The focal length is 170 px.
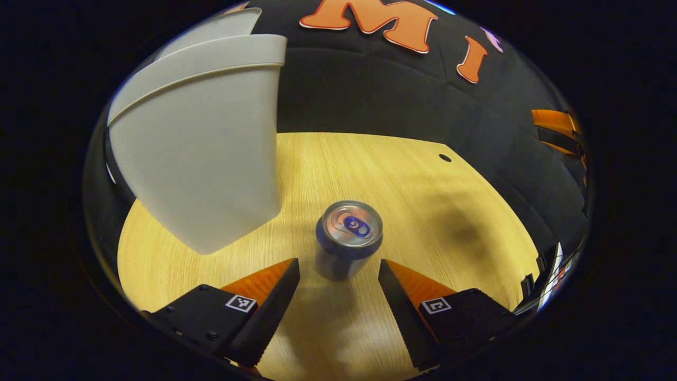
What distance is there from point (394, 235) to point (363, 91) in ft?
1.40

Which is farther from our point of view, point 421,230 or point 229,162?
point 421,230

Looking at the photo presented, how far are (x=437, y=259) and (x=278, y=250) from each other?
0.27m

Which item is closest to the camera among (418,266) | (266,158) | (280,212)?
(266,158)

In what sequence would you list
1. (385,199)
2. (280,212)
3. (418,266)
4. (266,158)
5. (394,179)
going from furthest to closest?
(394,179) > (385,199) > (280,212) > (418,266) > (266,158)

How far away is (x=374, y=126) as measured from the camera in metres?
0.52

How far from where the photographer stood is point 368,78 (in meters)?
0.35

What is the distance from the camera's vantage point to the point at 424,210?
330 mm

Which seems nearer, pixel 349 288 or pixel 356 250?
pixel 356 250

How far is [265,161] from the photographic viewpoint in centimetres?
19.3

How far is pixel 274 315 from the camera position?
0.07m

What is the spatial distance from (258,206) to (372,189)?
0.23m

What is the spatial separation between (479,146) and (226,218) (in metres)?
0.94

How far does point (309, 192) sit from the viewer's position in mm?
327

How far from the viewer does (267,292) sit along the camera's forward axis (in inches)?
3.33

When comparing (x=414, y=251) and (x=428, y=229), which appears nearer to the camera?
(x=414, y=251)

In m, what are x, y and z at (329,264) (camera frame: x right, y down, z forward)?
(-0.010, 0.084, 0.165)

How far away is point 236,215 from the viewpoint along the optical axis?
202 millimetres

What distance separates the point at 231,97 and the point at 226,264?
0.25m

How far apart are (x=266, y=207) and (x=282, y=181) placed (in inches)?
4.42

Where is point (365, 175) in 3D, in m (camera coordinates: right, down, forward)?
(0.061, -0.050, 0.387)

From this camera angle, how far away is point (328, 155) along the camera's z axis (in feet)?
1.40

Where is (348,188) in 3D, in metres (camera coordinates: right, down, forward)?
(0.018, -0.015, 0.348)
